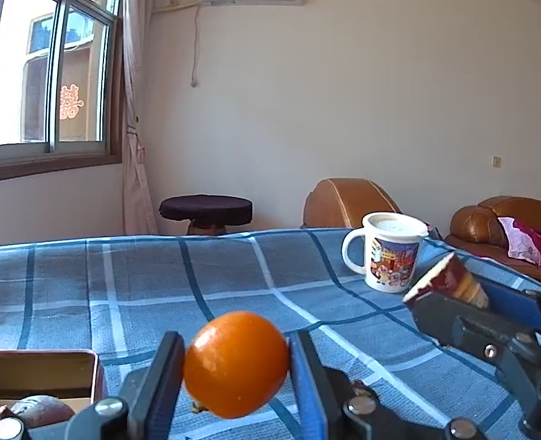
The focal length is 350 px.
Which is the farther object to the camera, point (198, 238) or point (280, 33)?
point (280, 33)

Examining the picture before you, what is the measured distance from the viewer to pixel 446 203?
2541 mm

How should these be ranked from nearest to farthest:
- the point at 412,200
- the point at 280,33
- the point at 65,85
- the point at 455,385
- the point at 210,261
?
the point at 455,385 → the point at 210,261 → the point at 65,85 → the point at 280,33 → the point at 412,200

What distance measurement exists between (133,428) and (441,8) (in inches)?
126.40

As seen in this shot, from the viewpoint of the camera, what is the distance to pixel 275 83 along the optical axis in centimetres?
244.5

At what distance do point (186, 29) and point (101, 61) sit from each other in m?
0.751

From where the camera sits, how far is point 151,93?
2479 mm

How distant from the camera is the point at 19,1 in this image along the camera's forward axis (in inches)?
43.49

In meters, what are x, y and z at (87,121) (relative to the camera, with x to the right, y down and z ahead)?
(-1.223, -0.703, 2.056)

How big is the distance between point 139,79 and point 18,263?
7.354 ft

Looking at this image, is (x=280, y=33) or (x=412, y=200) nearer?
(x=280, y=33)

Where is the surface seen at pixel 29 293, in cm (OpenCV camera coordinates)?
(-28.1, 8.1, 32.6)

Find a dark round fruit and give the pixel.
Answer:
(42, 412)

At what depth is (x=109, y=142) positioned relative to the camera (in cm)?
216.5

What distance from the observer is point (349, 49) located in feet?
7.742

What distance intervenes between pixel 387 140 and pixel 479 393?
96.61 inches

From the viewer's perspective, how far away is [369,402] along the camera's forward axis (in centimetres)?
7.7

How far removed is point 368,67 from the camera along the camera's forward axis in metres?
2.377
